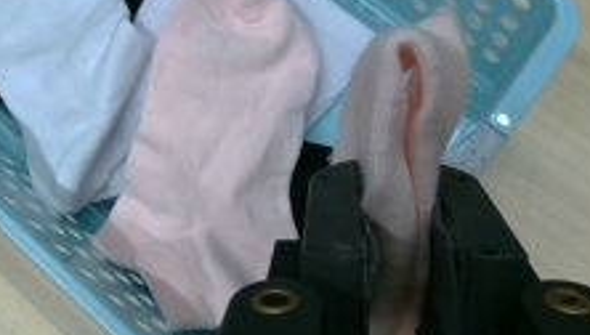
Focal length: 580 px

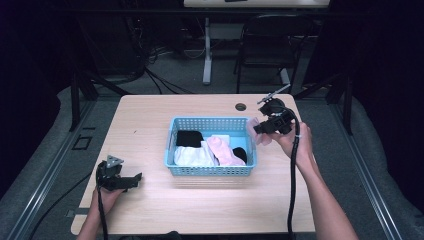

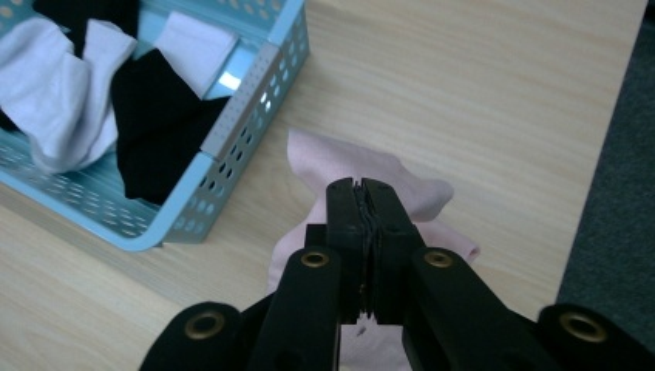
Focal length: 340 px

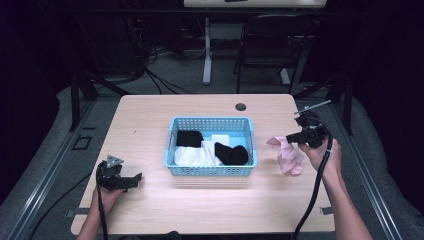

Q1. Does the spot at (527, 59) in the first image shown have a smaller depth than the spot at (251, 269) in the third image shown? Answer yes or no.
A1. yes

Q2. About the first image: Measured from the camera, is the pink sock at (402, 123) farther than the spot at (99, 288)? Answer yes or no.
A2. no

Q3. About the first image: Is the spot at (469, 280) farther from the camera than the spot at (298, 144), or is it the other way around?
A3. spot at (298, 144)

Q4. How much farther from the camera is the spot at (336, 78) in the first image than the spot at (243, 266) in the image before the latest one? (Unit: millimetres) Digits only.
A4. 47

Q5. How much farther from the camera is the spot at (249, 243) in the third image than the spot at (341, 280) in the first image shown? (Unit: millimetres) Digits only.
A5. 182

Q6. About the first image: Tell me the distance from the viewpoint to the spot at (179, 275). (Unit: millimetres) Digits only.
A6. 247

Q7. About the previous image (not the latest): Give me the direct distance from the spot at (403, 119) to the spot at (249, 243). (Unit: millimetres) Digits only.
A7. 158

